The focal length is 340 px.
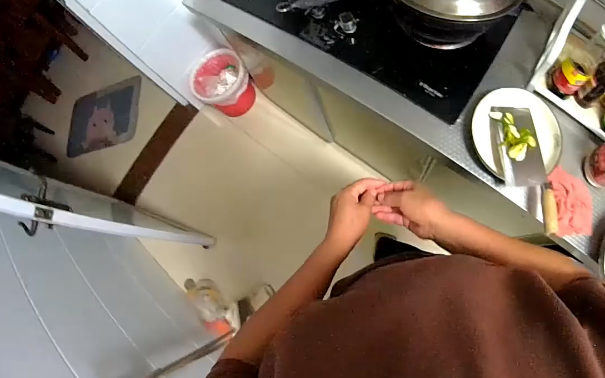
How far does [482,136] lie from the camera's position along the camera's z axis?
590 millimetres

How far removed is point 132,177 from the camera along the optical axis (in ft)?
5.980

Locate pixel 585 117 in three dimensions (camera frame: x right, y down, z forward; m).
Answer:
(0.619, -0.146, 0.552)

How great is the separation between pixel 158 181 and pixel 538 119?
1781 mm

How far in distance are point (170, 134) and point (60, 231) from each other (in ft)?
2.738

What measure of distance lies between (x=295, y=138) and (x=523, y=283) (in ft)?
4.585

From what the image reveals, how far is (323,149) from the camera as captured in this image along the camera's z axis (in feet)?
5.028

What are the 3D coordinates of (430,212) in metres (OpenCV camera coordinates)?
(0.172, 0.035, 0.442)

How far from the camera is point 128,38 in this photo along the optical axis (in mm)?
1177

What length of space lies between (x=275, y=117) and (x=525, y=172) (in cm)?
123.8

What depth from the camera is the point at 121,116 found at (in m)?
1.932

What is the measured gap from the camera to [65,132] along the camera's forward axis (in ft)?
7.040

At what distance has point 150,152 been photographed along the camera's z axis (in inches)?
70.88

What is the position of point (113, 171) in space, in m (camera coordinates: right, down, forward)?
(-1.128, -0.083, 1.813)

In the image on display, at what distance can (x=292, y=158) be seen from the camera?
160.3 cm

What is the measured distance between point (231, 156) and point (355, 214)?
4.386 feet

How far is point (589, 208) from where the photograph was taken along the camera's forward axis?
0.525m
